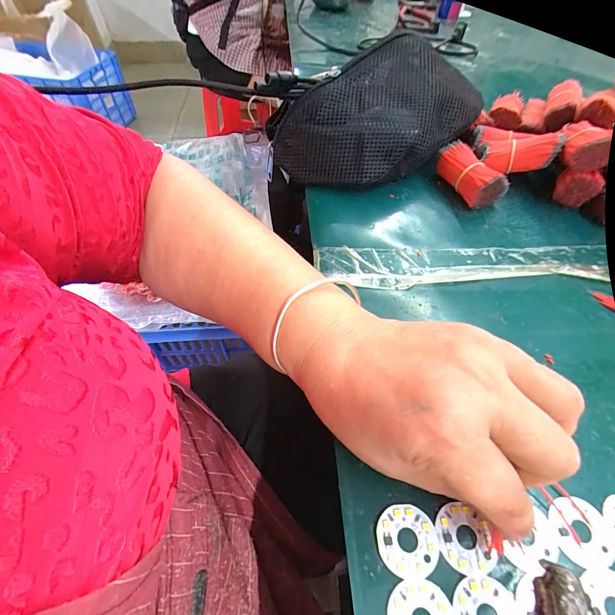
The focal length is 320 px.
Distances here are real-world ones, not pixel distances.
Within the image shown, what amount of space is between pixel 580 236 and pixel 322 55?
51.7 cm

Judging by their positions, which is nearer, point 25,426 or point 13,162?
point 25,426

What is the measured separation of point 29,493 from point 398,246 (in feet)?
0.914

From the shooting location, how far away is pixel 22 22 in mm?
1798

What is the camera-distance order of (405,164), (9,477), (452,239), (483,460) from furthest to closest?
(405,164)
(452,239)
(483,460)
(9,477)

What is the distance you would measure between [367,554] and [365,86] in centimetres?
37.3

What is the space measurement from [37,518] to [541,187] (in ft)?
1.522

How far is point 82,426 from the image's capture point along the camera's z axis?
127 millimetres

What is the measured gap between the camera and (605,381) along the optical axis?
22.2 cm

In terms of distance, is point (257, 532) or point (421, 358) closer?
point (421, 358)

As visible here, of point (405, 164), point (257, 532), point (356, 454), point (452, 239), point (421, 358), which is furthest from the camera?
point (405, 164)

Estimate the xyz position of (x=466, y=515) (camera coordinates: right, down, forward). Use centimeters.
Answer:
(8.4, 11.1, 17.2)

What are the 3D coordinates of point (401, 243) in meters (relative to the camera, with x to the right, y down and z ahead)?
(0.085, -0.059, 0.295)

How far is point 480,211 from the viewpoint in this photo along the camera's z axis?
1.060ft

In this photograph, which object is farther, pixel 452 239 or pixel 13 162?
pixel 452 239

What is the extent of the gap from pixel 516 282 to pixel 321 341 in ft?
0.634

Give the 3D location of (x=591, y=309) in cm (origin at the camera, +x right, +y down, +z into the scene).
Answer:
(22.4, 0.2, 25.6)

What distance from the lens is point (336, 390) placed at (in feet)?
0.537

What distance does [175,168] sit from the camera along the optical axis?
24.1cm

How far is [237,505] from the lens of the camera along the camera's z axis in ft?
0.815

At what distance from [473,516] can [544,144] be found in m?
0.336

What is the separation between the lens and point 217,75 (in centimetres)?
111.5

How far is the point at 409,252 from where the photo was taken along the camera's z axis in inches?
11.39
